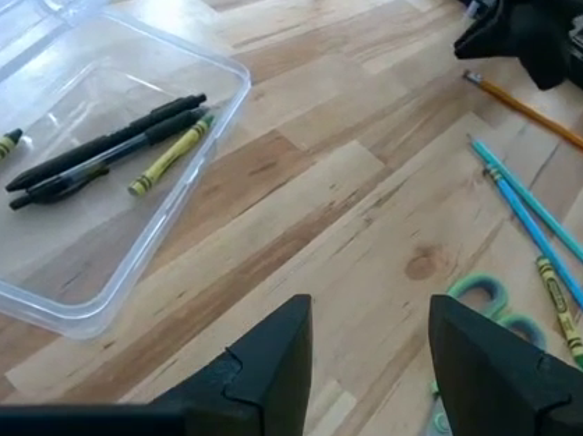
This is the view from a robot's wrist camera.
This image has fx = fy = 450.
(1) If a tape measure were stretched from the dark pen at pixel 63,185 to the black pen at pixel 169,110, which way would it unroll in the image, right or left?
Solution: Right
(2) Starting from the centre of the picture, which direction leads away from the black pen at pixel 169,110, right or left?
Solution: Right
